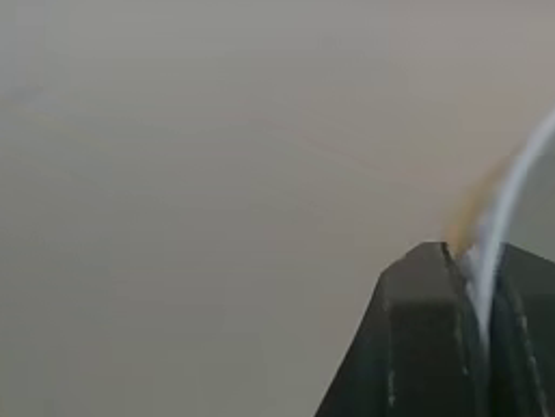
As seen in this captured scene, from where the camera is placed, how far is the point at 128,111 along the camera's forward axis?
164 mm

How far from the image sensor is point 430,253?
84mm

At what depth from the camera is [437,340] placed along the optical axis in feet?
0.23

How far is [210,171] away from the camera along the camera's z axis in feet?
0.54

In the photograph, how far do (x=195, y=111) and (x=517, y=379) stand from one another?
0.11 meters

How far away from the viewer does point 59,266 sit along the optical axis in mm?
164

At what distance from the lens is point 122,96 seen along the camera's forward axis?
16.4 cm

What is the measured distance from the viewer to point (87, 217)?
0.16 meters

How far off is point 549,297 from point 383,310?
0.01 metres

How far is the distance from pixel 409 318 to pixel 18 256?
0.11 metres

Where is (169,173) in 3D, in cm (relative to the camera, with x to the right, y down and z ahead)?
(-2.0, -0.7, 16.4)

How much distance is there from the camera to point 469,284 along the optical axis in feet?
0.27

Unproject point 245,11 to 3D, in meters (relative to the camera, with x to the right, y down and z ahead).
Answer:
(-0.006, -0.037, 0.164)

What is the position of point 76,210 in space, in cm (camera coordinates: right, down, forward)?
(-3.7, 0.0, 16.4)

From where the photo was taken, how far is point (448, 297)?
0.08 meters
